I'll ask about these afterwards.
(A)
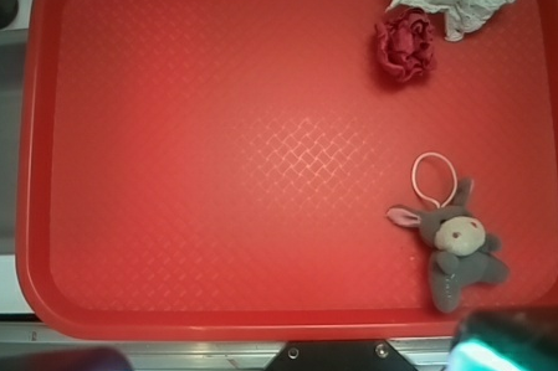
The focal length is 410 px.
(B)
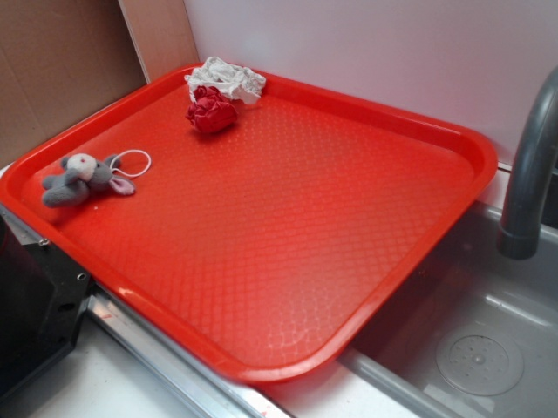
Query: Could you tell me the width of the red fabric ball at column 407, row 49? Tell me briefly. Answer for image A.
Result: 0.038 m wide.
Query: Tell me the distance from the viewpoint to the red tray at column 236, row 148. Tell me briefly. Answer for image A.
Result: 0.295 m.
